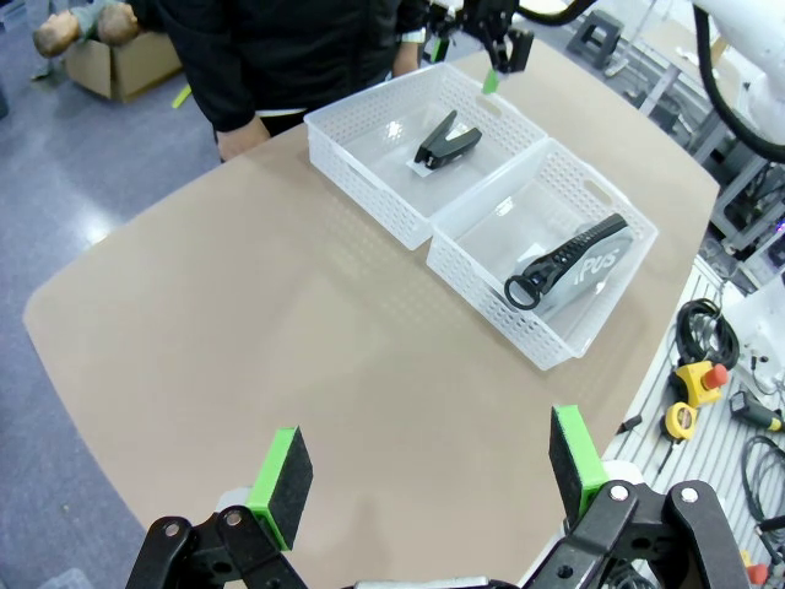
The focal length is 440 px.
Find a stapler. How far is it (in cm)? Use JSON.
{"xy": [444, 138], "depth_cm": 61.4}
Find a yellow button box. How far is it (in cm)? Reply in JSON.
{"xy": [699, 382], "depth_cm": 64.4}
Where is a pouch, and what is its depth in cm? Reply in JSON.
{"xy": [577, 263], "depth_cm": 47.8}
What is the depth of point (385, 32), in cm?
65.4
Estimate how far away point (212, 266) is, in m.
0.476
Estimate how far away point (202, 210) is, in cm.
50.9
